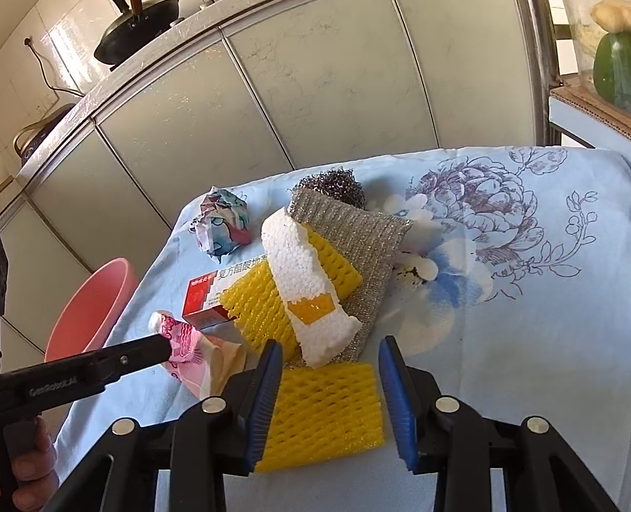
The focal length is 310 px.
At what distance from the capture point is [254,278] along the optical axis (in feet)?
0.643

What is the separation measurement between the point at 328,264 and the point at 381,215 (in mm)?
64

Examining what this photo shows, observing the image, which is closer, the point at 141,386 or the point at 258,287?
the point at 258,287

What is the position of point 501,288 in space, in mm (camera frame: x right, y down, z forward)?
(116, 20, 170)

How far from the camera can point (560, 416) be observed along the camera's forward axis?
10.4 cm

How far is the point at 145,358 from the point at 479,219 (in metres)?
0.254

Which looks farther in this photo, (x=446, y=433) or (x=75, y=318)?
(x=75, y=318)

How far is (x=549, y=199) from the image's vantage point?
190 mm

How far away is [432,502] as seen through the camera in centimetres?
10.6

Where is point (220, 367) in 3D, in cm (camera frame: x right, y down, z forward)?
(-6.1, 7.0, 18.2)

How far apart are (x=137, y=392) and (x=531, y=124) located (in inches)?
45.25

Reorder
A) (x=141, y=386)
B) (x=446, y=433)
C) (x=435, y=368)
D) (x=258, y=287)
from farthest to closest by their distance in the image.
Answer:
(x=141, y=386) → (x=258, y=287) → (x=435, y=368) → (x=446, y=433)

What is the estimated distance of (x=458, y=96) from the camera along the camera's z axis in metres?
0.705

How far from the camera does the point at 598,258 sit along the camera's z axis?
0.466ft

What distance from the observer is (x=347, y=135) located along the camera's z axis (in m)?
0.757

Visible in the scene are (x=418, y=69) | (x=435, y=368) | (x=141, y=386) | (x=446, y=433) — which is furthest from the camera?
(x=418, y=69)

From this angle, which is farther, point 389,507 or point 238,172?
point 238,172

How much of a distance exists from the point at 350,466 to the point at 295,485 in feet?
0.110

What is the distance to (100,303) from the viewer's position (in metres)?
0.464

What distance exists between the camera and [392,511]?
11.0 cm

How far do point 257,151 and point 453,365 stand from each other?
0.720 m

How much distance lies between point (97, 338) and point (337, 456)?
0.313m

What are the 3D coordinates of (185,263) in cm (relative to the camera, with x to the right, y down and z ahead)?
(-15.2, 0.8, 34.3)
